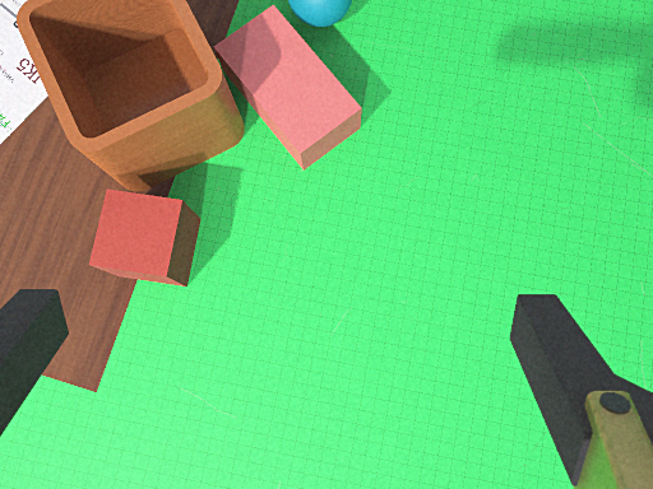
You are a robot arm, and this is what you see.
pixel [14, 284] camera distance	0.37m
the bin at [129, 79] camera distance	0.39m
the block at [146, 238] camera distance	0.33m
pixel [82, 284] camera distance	0.37m
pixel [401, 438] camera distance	0.34m
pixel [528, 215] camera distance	0.37m
